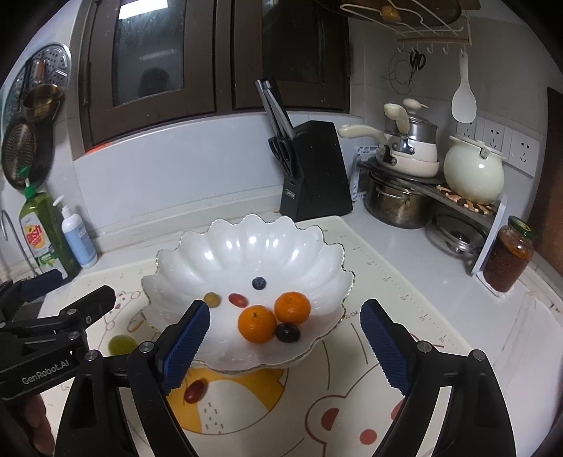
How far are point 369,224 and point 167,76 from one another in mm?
630

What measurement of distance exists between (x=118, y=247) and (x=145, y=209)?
0.128 m

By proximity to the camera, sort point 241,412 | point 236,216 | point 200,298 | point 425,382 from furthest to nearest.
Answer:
point 236,216 → point 200,298 → point 241,412 → point 425,382

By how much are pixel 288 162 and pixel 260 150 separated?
104 millimetres

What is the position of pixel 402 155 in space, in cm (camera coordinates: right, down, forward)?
(27.1, -20.0, 42.0)

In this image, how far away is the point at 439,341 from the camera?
0.759 feet

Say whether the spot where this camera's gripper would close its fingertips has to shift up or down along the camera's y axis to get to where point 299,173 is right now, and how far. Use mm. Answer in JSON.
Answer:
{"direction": "up", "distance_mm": 179}

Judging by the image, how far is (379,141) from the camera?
0.410m

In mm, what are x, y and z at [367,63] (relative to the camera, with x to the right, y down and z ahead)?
(241, -519, 435)

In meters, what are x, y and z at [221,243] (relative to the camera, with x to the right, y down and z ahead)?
(-0.113, 0.002, 0.376)

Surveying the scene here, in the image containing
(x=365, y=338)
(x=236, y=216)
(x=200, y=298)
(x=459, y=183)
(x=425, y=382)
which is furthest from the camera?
(x=236, y=216)

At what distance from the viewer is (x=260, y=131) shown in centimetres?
45.9

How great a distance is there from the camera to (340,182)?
47.8cm

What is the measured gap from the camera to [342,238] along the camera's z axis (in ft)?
1.487

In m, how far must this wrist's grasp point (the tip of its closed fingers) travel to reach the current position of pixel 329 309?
0.148

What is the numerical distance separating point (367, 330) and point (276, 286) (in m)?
0.242

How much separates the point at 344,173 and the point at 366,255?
0.195 m

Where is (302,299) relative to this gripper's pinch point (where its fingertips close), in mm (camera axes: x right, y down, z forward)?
(21, 35, 134)

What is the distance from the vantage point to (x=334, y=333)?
10.58 inches

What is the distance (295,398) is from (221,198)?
452mm

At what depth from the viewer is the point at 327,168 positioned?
1.457 ft

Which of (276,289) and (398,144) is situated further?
(398,144)

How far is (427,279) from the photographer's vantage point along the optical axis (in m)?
0.342

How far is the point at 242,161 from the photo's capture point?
484 millimetres

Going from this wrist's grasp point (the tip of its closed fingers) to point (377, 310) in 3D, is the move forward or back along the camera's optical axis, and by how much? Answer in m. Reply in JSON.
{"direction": "back", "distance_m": 0.032}

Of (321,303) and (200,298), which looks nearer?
(321,303)
